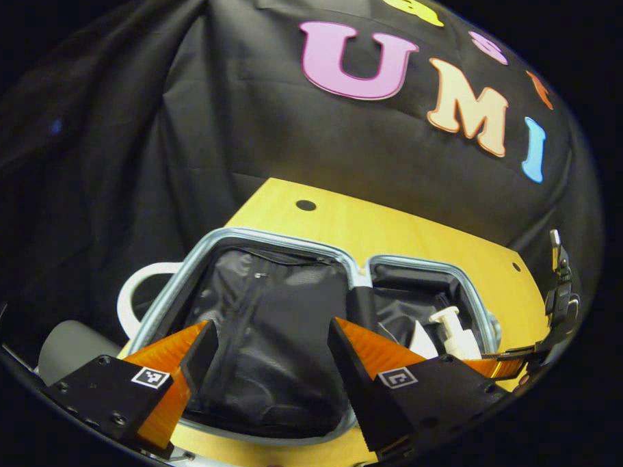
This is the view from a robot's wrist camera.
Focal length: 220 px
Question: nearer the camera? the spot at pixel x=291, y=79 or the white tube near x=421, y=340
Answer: white tube near x=421, y=340

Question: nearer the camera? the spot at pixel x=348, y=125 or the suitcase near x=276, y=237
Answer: suitcase near x=276, y=237

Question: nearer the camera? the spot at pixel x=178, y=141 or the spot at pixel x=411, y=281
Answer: spot at pixel x=411, y=281

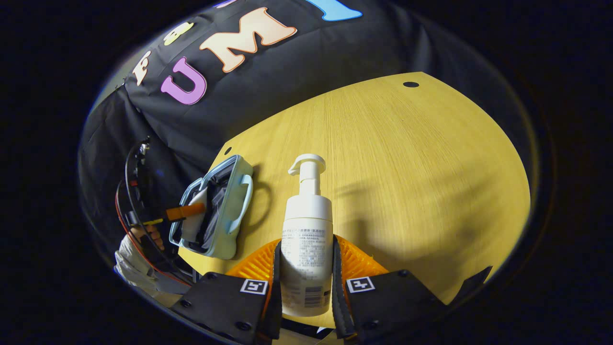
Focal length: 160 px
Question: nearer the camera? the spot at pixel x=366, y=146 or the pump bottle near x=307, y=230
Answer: pump bottle near x=307, y=230

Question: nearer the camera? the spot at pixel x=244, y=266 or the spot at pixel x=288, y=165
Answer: spot at pixel x=244, y=266

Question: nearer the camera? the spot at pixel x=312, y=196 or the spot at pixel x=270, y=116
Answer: spot at pixel x=312, y=196

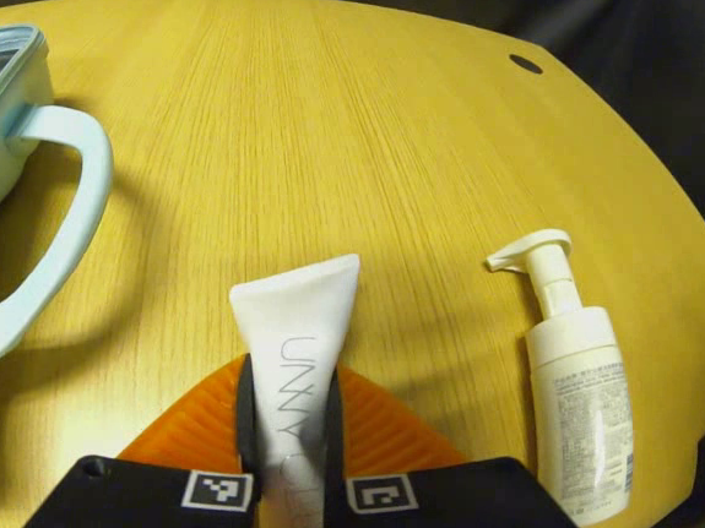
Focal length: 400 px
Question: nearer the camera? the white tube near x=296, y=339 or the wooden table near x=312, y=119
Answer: white tube

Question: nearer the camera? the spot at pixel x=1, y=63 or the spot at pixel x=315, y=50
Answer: spot at pixel x=1, y=63

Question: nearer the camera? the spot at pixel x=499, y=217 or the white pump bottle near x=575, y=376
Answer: white pump bottle near x=575, y=376

